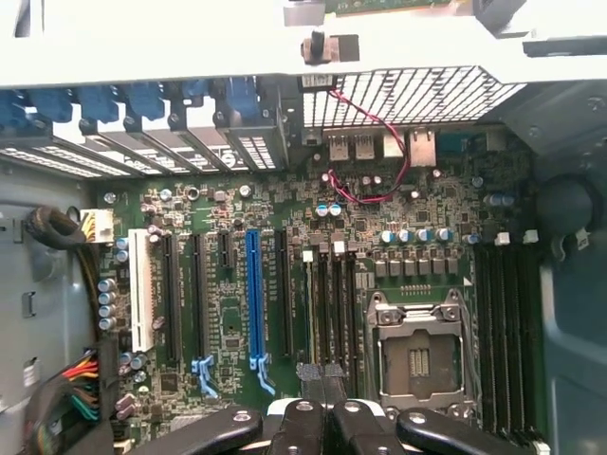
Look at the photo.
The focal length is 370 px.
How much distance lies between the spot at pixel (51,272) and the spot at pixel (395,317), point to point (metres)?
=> 0.231 m.
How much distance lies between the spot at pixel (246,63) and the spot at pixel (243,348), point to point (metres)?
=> 0.208 m.
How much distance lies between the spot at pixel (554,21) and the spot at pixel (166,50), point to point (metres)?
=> 0.314 m.
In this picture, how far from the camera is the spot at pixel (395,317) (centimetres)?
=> 27.1 cm.
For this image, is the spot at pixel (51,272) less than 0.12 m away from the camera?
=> No.
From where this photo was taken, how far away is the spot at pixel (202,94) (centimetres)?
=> 16.5 cm.
